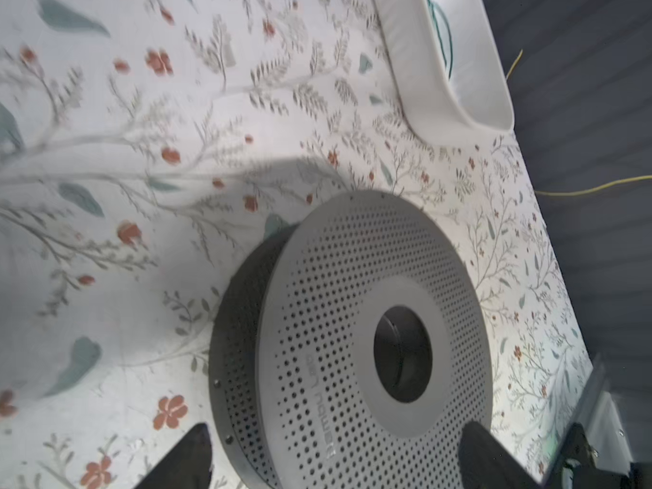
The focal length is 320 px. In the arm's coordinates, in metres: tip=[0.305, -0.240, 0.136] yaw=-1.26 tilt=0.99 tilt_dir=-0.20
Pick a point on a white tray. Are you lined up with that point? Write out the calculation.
White tray: pixel (458, 108)
Spot straight below the gripper: (255, 425)
Error right in the image ≈ 0.193 m
Error up in the image ≈ 0.256 m
Image right, in the arm's axes = (cos(yaw), sin(yaw)) = (cos(-1.26), sin(-1.26)) = (0.306, -0.952)
Image up, in the arm's axes = (-sin(yaw), cos(yaw)) = (0.952, 0.306)
Move = error right × image right + error up × image up = 0.193 × (0.306, -0.952) + 0.256 × (0.952, 0.306) = (0.303, -0.105) m
Goal = tip + move = (0.305, -0.240) + (0.303, -0.105) = (0.608, -0.345) m
Length of the move = √(0.303² + (-0.105)²) = 0.321 m
Lined up (within 0.02 m)? 0.321 ≥ 0.02, so no
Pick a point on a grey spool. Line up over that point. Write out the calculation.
Grey spool: pixel (362, 425)
Spot straight below the gripper: (255, 425)
Error right in the image ≈ 0.059 m
Error up in the image ≈ -0.004 m
Image right, in the arm's axes = (cos(yaw), sin(yaw)) = (cos(-1.26), sin(-1.26)) = (0.306, -0.952)
Image up, in the arm's axes = (-sin(yaw), cos(yaw)) = (0.952, 0.306)
Move = error right × image right + error up × image up = 0.059 × (0.306, -0.952) + (-0.004) × (0.952, 0.306) = (0.014, -0.057) m
Goal = tip + move = (0.305, -0.240) + (0.014, -0.057) = (0.319, -0.297) m
Length of the move = √(0.014² + (-0.057)²) = 0.059 m
Already lined up (within 0.02 m)? 0.059 ≥ 0.02, so no
